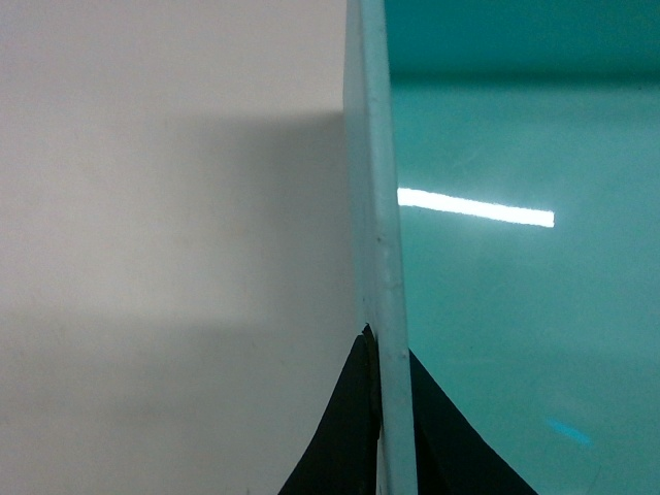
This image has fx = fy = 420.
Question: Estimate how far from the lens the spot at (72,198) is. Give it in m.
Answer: about 0.165 metres

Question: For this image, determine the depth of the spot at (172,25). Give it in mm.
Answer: about 191 millimetres

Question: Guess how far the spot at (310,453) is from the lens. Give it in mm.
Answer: about 65 millimetres

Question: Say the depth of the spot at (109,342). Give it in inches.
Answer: about 6.4 inches

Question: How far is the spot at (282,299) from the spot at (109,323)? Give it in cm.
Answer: about 6.7 centimetres

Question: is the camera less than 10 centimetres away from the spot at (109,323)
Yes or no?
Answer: no

